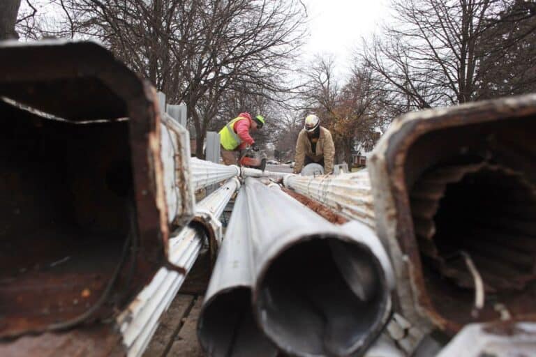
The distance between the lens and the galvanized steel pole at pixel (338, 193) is 2.03 m.
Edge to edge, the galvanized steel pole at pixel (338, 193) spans 0.19 m.
